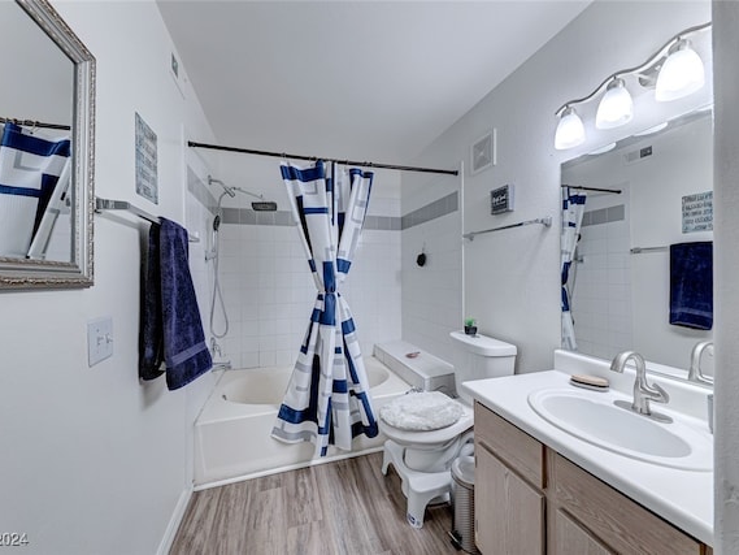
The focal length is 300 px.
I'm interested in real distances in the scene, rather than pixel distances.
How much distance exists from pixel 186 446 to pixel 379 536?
1152 millimetres

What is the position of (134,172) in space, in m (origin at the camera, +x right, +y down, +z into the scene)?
(-0.91, -0.41, 1.15)

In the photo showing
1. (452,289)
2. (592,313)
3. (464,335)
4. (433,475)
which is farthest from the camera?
(452,289)

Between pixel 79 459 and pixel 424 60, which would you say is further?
pixel 424 60

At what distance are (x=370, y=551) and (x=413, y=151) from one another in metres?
2.85

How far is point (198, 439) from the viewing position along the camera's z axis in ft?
5.94

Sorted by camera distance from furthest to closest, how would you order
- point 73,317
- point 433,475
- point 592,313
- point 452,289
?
point 452,289 > point 433,475 > point 592,313 > point 73,317

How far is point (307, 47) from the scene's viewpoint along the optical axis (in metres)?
1.51

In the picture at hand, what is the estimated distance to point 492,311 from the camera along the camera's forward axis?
1.88 m

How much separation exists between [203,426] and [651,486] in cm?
206

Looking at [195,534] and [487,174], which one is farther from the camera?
[487,174]

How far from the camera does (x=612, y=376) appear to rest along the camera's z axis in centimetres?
119

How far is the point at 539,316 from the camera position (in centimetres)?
155

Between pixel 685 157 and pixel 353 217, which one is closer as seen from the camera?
pixel 685 157

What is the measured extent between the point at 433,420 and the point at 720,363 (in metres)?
1.37

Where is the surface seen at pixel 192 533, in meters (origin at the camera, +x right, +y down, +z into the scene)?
(-0.87, 1.26, 1.48)

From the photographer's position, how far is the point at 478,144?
197cm

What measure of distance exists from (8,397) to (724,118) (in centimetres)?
127

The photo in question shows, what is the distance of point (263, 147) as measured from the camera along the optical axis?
8.75 ft

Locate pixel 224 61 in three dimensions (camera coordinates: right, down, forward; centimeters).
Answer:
(-78, -117, 161)

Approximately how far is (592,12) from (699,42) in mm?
489

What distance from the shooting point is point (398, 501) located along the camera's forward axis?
167 cm

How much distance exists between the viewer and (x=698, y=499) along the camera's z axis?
1.99 feet
